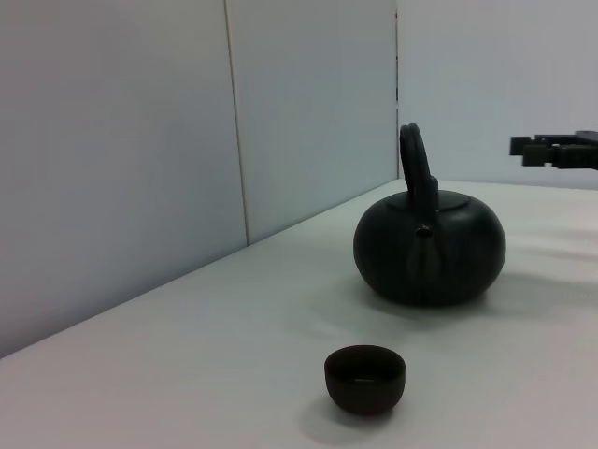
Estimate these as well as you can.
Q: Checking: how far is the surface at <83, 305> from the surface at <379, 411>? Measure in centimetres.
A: 31.7 cm
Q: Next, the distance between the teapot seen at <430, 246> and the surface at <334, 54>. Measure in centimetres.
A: 45.9 cm
